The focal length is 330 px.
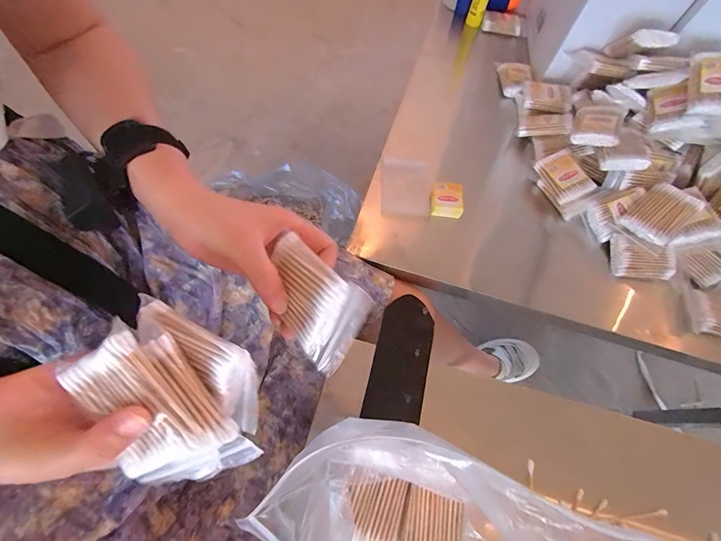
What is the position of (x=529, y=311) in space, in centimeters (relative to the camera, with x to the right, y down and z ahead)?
(44.3, 10.7, 87.4)

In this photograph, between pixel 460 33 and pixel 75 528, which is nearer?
pixel 75 528

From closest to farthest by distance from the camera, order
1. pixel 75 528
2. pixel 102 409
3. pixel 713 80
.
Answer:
1. pixel 102 409
2. pixel 75 528
3. pixel 713 80

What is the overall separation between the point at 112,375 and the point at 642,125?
25.81 inches

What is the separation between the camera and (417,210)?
469 mm

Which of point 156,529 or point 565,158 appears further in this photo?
point 565,158

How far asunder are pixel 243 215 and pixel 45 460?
0.560 ft

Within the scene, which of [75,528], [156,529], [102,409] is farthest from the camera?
[156,529]

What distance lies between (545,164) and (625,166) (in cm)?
9.4

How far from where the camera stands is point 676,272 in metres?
0.449

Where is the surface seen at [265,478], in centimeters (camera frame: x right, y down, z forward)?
(-10.2, 22.2, 35.5)

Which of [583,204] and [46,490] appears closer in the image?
[46,490]

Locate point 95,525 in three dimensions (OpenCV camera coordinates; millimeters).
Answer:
(-215, 206, 269)

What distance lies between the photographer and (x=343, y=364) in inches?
18.25

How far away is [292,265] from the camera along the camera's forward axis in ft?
0.782

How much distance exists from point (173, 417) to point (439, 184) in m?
0.408

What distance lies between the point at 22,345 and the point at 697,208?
727mm

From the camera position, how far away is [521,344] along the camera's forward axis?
0.821m

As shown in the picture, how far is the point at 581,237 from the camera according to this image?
473mm

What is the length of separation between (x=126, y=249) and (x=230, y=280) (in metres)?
0.100

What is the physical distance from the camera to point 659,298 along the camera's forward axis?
0.436 metres

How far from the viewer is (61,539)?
0.251m

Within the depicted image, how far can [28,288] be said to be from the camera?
26.6 cm
